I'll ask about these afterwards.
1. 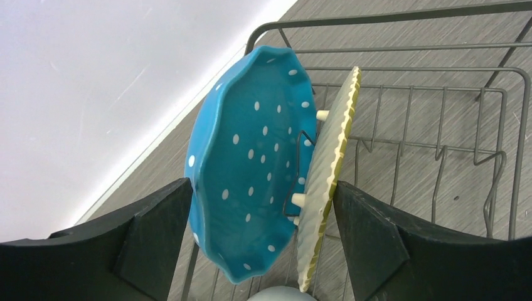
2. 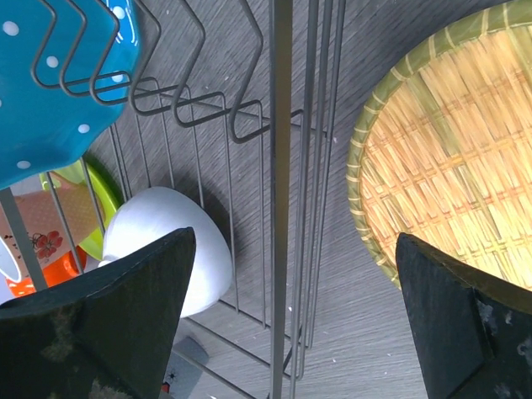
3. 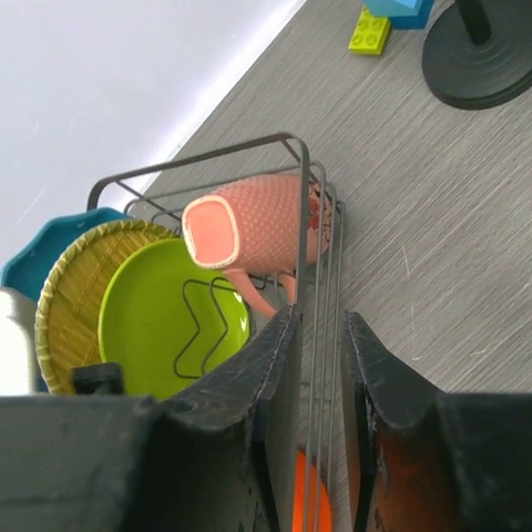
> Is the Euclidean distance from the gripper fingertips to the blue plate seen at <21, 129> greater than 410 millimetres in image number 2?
no
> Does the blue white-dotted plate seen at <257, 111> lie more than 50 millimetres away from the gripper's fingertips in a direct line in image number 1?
yes
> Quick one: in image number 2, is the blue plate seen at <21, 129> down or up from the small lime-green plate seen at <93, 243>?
up
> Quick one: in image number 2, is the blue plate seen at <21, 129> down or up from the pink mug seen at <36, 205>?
up
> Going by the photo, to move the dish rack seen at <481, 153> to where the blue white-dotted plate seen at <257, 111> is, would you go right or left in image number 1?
left
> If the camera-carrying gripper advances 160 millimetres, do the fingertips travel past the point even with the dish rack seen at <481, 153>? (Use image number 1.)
yes
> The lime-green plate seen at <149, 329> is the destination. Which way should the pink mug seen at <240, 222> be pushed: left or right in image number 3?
left
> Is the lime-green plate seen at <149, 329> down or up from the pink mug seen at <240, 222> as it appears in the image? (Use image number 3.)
down
